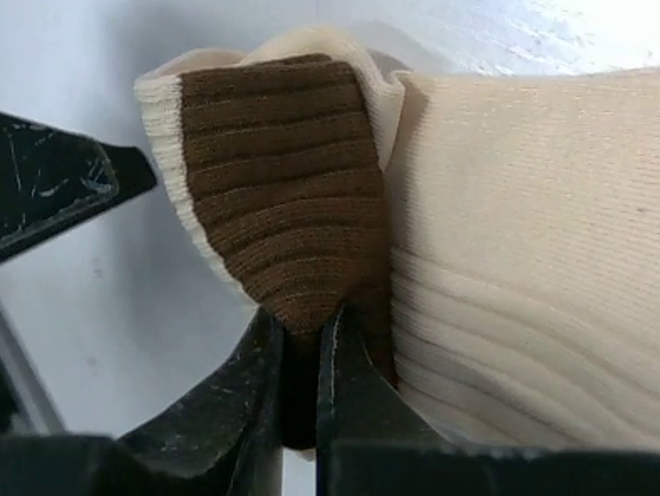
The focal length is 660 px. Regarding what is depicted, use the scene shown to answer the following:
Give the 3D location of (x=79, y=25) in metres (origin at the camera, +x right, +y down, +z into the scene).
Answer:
(-0.105, -0.094, 0.276)

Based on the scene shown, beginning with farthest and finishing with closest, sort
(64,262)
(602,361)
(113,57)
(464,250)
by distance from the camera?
(64,262)
(113,57)
(464,250)
(602,361)

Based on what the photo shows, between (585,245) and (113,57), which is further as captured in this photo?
(113,57)

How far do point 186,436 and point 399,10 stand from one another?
0.12 meters

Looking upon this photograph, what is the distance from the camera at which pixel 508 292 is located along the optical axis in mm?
133

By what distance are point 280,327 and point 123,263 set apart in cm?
14.9

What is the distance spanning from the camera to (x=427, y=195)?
14.6cm

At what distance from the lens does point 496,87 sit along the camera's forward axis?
135 millimetres

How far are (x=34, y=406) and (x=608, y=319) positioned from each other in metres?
0.29

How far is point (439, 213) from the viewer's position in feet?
0.47

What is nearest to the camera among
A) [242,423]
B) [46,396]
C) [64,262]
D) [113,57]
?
[242,423]

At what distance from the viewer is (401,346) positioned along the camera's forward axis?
154 mm

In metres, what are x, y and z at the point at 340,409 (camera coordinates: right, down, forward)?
(0.001, 0.021, 0.087)

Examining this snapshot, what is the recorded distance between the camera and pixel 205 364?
0.717 ft

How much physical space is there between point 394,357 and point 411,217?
0.03 metres

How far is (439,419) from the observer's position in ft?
0.49

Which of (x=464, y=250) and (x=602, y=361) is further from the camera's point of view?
(x=464, y=250)

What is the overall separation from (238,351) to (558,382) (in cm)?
6.2

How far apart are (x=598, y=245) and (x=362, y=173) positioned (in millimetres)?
51

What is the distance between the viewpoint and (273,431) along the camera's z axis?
82mm

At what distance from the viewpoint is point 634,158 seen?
11.7cm

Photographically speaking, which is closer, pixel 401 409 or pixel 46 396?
pixel 401 409

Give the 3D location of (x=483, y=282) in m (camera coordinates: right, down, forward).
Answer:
(0.032, 0.007, 0.137)
